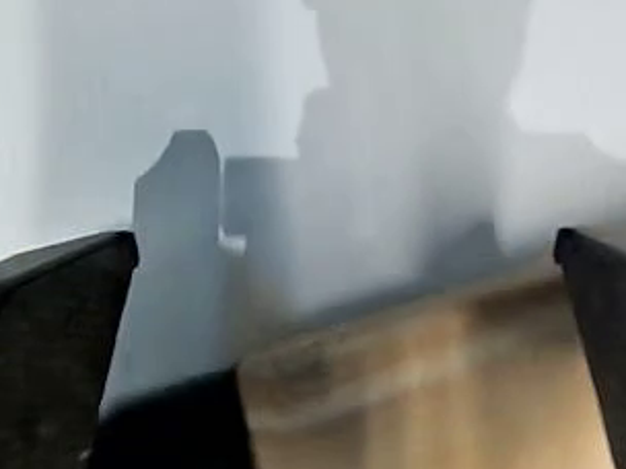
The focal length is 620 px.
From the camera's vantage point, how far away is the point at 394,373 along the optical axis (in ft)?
0.340

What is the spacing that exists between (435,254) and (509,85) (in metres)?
0.035

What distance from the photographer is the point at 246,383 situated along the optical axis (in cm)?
10.9

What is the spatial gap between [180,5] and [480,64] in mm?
59

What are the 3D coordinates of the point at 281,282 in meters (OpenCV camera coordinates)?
(-0.006, 0.009, 0.117)

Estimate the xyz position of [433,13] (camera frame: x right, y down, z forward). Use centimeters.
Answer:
(2.3, -4.3, 11.8)

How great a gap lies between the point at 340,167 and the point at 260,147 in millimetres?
16

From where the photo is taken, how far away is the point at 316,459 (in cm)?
10.5

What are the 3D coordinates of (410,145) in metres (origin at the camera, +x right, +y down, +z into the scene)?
(0.018, -0.017, 0.115)

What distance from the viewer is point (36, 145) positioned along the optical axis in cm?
12.3

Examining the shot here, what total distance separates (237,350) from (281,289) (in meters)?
0.014

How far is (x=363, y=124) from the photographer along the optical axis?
0.381 ft

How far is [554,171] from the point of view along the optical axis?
4.46 inches

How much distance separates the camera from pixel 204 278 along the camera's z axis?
0.119 m

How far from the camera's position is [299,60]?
11.8 centimetres

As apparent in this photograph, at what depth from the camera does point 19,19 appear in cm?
12.5

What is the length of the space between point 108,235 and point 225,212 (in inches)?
1.09

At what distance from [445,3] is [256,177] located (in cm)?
5.0
